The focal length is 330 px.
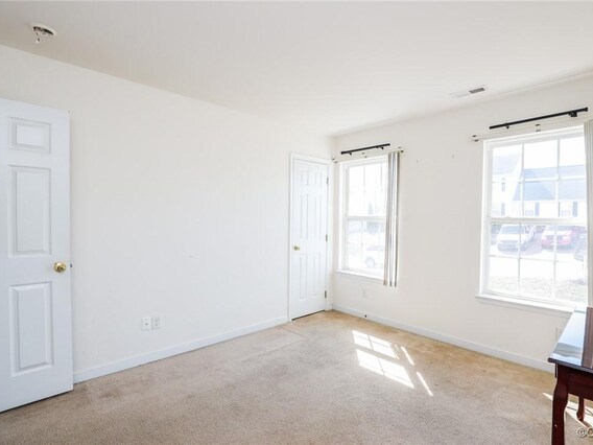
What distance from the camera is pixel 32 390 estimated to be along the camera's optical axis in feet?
7.73

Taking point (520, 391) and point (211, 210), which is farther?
point (211, 210)

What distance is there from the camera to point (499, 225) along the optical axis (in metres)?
3.17

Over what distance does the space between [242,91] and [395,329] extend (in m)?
3.12

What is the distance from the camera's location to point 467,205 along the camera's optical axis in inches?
130

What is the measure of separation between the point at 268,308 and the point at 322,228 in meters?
1.32

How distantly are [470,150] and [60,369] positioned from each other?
4.04 m

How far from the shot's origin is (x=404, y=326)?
383 centimetres

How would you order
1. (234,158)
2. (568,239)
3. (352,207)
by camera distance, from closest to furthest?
(568,239) → (234,158) → (352,207)

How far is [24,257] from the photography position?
2.33m

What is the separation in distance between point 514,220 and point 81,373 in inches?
158

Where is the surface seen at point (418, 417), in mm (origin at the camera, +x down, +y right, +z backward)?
(1313, 822, -2167)

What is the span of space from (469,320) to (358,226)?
5.94ft

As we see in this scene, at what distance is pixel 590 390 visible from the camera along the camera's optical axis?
126 cm

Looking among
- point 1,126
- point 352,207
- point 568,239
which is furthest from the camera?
point 352,207

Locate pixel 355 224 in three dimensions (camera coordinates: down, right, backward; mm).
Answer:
(22, 838, -4574)

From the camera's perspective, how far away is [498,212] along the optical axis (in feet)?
10.4

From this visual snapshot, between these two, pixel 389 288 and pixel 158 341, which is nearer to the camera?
pixel 158 341

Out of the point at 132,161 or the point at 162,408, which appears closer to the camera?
the point at 162,408

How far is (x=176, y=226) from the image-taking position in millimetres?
3167

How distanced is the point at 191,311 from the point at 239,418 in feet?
4.46

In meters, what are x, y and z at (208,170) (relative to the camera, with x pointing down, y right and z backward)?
(-0.53, -0.90, -3.37)

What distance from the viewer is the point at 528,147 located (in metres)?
2.98
